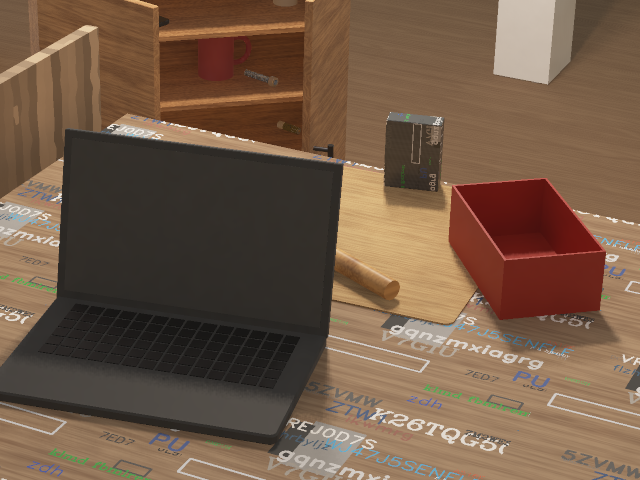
### The spot at pixel column 260, row 149 vs the laptop near column 184, row 287, which is nearer the lens?
The laptop near column 184, row 287

### depth check: the bin near column 526, row 233 beyond the spot at pixel column 175, row 37? Answer yes or no.
No

### Distance to the box near column 413, row 151 exceeds distance to the spot at pixel column 65, row 330 by how much in meters? Round it.
Around 0.3 m

### Would you say the spot at pixel column 387, row 142 or the spot at pixel column 510, row 377 is farther from the camera?
The spot at pixel column 387, row 142

### what is distance between the laptop near column 184, row 287 and the box near column 413, row 151
Give it in meters. Round it.
Around 0.5 m

### Depth to the spot at pixel column 481, row 277, please. Give it in meters. Round it.
Around 2.1 m

### Please report the distance between the lens and the spot at pixel column 48, row 185. Give it in meters. Round it.
Around 2.3 m

